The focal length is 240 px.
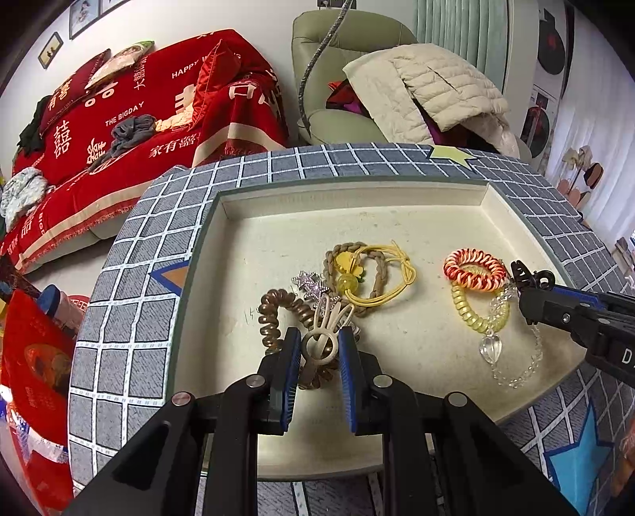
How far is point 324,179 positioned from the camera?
0.687ft

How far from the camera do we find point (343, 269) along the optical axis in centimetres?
17.0

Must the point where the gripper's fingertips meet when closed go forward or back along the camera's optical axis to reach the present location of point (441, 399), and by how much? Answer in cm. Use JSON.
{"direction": "back", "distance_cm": 6.0}

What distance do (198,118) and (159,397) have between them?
39.80 inches

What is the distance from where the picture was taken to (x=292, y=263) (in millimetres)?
186

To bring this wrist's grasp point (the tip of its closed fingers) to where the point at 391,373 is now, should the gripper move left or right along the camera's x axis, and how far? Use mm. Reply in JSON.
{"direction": "right", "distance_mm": 41}

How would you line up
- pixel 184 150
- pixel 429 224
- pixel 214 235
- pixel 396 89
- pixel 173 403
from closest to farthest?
pixel 173 403 < pixel 214 235 < pixel 429 224 < pixel 396 89 < pixel 184 150

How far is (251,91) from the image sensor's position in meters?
0.602

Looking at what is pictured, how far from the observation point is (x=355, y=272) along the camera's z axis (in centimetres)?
17.0

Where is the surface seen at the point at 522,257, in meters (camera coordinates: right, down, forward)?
(0.203, -0.015, 0.185)

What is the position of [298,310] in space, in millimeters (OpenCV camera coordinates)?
(-14, 24, 148)

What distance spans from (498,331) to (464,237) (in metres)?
0.100

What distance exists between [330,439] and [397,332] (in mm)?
77

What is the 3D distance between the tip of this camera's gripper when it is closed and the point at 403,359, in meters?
0.053

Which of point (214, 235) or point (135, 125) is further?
point (135, 125)

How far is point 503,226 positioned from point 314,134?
0.572m

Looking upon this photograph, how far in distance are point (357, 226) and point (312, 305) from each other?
0.093m

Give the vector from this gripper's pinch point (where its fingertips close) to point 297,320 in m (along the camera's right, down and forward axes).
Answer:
(-0.014, -0.004, 0.022)

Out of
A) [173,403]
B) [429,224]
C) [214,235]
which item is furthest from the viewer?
[429,224]

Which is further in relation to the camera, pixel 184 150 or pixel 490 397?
pixel 184 150

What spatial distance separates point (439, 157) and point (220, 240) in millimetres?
342

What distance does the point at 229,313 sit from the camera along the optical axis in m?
0.158

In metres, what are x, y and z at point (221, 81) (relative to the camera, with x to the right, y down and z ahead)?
(-0.395, -0.761, 0.701)

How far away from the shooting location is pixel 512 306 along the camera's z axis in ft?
0.499

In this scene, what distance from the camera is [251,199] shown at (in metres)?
0.211

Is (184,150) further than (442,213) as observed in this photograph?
Yes

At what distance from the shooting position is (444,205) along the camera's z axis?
0.775ft
